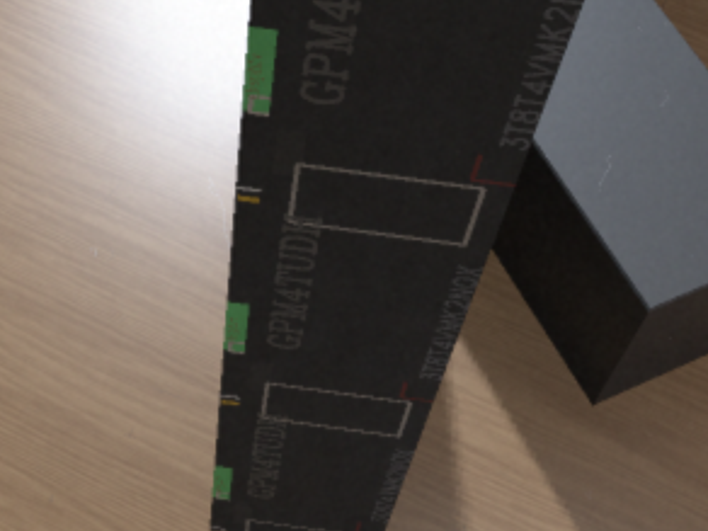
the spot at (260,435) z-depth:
40.6 centimetres
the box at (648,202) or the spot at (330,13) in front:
The spot at (330,13)
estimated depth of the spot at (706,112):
49.4 centimetres
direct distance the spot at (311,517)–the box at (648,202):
14.3 centimetres
